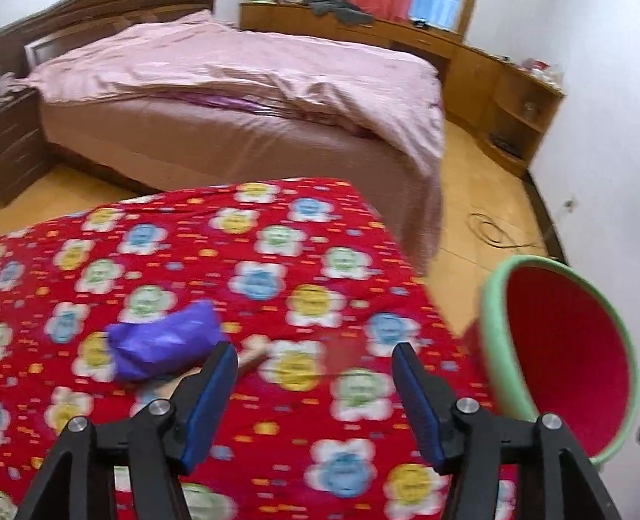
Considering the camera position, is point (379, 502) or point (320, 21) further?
point (320, 21)

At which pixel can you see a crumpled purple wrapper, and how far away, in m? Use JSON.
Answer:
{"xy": [163, 345], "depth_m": 0.160}

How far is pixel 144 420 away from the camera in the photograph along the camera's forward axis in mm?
63

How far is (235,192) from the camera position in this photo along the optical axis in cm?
30.1

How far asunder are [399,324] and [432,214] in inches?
23.16

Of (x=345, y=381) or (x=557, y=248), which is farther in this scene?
(x=557, y=248)

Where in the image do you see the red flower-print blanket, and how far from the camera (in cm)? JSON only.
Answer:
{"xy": [272, 258], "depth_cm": 24.8}

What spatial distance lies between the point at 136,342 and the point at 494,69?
9.680 ft

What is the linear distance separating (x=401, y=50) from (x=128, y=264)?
305.6 cm

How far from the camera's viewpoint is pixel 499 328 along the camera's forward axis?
0.663 ft

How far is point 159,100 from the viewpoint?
78.4cm

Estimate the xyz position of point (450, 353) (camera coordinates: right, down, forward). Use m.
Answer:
(0.098, 0.070, 0.205)

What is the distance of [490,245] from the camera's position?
4.237ft

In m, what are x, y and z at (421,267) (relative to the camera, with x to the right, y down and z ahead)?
(0.280, 0.020, 0.809)

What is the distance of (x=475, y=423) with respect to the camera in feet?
0.21

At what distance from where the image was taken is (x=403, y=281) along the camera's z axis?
25.0cm

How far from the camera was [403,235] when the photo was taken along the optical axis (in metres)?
0.77

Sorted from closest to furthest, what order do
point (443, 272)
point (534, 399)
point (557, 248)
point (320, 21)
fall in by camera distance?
point (534, 399), point (443, 272), point (557, 248), point (320, 21)

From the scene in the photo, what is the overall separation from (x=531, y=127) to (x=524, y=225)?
943 mm
